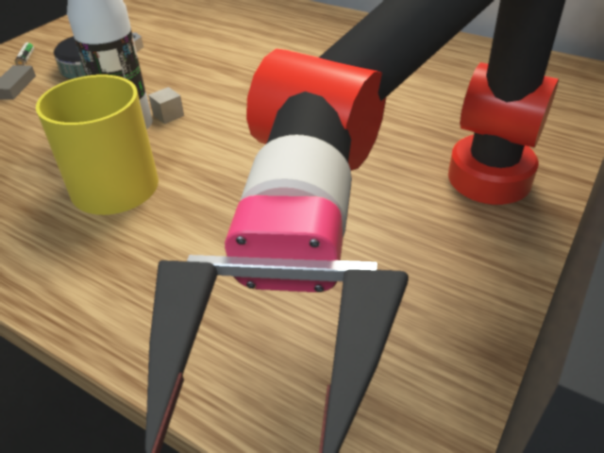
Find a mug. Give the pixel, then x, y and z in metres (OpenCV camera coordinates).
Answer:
(102, 147), at (-0.181, -0.071, 0.506)

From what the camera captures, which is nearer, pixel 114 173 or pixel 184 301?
pixel 184 301

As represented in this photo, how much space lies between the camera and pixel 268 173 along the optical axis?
0.274 metres

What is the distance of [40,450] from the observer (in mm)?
1291

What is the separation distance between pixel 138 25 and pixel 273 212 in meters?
0.752

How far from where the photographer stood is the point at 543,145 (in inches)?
24.65

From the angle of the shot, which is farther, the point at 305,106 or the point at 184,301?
the point at 305,106

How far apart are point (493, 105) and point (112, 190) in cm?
36.2

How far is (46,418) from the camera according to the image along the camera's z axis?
4.428ft

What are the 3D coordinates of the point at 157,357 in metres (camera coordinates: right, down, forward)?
(-0.059, 0.053, 0.226)

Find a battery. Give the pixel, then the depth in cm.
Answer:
[25,54], 80.1 cm

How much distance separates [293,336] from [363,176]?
219 mm

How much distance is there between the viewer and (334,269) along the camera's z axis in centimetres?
25.3

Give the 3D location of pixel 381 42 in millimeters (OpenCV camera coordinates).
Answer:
(49, -114, 346)

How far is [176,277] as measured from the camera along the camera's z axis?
0.256m

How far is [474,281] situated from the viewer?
480 millimetres

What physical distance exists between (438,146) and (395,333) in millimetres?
269

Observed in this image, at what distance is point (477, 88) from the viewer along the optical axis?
0.502 m

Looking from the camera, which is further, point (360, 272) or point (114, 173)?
point (114, 173)
